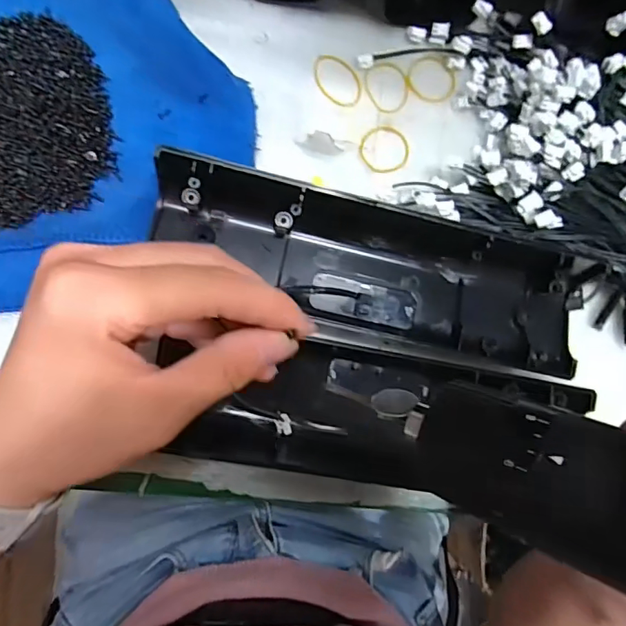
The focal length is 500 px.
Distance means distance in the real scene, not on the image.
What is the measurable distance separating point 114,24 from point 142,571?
0.395m

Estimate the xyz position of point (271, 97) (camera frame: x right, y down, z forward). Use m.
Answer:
(-0.025, -0.127, 0.293)

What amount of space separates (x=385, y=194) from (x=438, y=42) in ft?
0.334

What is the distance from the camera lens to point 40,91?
0.844ft

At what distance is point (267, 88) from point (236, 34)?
0.037 metres

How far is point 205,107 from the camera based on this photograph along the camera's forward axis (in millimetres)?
279

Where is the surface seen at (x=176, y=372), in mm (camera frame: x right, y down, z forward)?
(-47, 20, 169)

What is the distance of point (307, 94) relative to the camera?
0.976ft

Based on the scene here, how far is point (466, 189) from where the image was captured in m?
0.297

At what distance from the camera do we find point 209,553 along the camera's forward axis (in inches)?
15.83

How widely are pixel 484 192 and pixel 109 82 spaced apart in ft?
0.726

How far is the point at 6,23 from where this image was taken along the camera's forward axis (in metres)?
0.265

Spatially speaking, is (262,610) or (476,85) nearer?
(476,85)

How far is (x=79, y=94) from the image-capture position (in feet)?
0.872

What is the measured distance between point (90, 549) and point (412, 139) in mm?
431

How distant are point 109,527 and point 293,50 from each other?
41.4 cm

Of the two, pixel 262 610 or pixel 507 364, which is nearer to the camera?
pixel 507 364

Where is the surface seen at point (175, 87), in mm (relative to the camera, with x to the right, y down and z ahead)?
(-76, -125, 276)

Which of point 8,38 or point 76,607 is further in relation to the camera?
point 76,607

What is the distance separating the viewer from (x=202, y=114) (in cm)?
27.9

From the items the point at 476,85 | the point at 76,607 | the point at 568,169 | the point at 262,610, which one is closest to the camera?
the point at 568,169

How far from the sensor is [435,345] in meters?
0.288

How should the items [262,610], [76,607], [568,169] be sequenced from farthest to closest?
[76,607] → [262,610] → [568,169]
